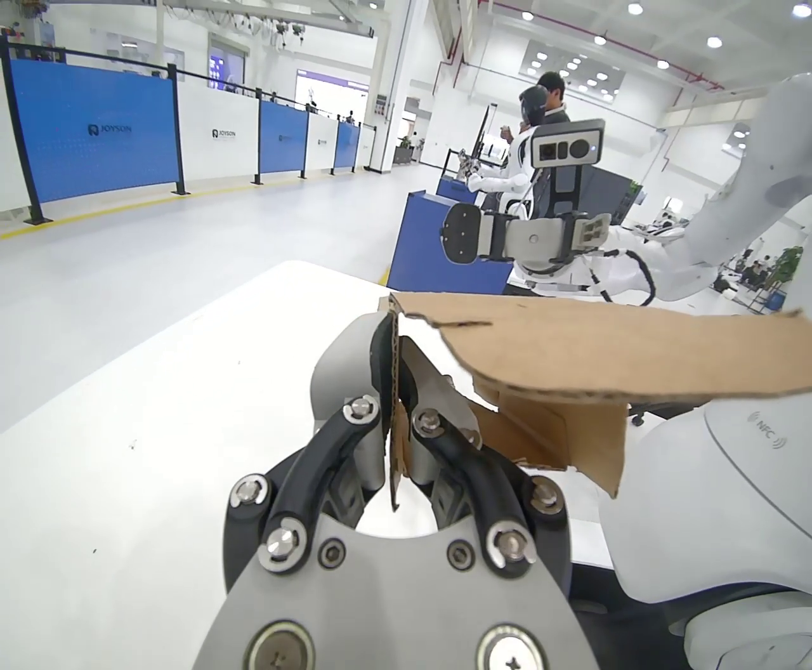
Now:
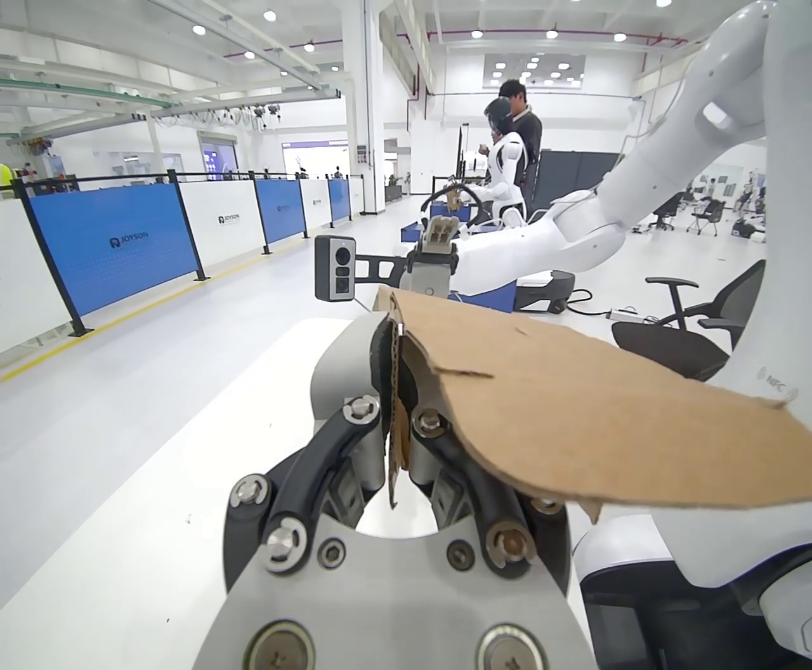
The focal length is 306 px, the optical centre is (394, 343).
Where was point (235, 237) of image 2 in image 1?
[226, 156]
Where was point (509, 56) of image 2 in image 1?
[552, 49]
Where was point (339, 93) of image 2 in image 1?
[372, 32]
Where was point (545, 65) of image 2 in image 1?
[585, 70]
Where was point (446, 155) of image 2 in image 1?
[465, 132]
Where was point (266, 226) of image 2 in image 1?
[262, 153]
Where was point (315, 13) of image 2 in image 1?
out of view
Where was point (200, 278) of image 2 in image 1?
[179, 191]
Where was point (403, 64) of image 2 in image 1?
[445, 22]
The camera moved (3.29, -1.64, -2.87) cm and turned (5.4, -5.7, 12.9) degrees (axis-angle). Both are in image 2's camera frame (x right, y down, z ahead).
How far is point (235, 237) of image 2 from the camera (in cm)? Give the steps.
Match in image 1: (226, 156)
Lens distortion: small
With the camera's turn undone = (226, 156) rotated by (-5.4, 5.7, -12.9) degrees = (239, 236)
Shift in x = 239 - 235 = 4 px, too small to triangulate
Estimated depth ≈ 389.4 cm
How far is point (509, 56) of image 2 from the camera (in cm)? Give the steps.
Match in image 1: (552, 49)
Lens distortion: too large to triangulate
Estimated depth ≈ 596.9 cm
